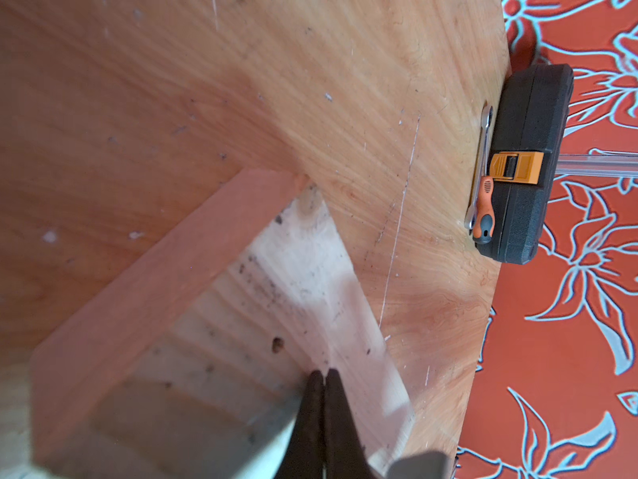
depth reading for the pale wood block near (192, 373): 6.0 centimetres
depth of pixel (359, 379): 12.0 centimetres
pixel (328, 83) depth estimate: 12.7 centimetres
